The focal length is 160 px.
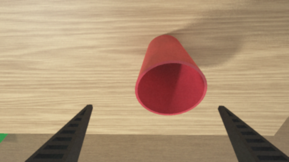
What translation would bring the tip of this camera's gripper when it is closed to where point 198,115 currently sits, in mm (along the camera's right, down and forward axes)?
(113, 55, 222)

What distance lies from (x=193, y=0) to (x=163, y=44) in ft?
0.255

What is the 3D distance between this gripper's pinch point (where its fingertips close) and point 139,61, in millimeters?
156

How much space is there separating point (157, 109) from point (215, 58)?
5.74 inches

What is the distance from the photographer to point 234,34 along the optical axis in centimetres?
24.6

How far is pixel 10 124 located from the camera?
0.404m

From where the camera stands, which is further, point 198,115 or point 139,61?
point 198,115

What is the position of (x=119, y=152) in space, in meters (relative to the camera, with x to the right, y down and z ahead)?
(-0.287, 0.824, 1.810)

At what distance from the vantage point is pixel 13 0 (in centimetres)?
22.8

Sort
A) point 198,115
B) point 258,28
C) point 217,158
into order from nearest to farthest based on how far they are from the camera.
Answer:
point 258,28
point 198,115
point 217,158

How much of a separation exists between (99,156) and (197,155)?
1.138m

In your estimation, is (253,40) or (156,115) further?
(156,115)

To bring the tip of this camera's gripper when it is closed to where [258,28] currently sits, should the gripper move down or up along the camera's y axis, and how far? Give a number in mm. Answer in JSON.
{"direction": "up", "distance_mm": 102}

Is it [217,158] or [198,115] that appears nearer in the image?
[198,115]

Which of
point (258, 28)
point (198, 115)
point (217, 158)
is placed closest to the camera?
point (258, 28)

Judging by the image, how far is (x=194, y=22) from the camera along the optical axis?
0.781ft

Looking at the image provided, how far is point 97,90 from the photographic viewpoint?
32.4 centimetres

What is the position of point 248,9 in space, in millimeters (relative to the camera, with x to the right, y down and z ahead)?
(147, -102, 225)

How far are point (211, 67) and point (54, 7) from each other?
271mm

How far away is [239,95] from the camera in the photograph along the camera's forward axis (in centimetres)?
32.0

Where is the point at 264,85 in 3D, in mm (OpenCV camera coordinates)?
(230, 9, 304)

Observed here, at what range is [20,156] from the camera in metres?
1.944

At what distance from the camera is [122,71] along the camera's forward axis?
29.5 cm

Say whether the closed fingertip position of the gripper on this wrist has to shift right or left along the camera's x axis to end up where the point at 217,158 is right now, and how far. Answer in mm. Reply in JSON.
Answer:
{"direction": "right", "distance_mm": 828}

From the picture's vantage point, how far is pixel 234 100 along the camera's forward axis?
0.328 meters

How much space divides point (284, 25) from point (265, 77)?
0.095 m

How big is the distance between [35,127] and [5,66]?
0.186 metres
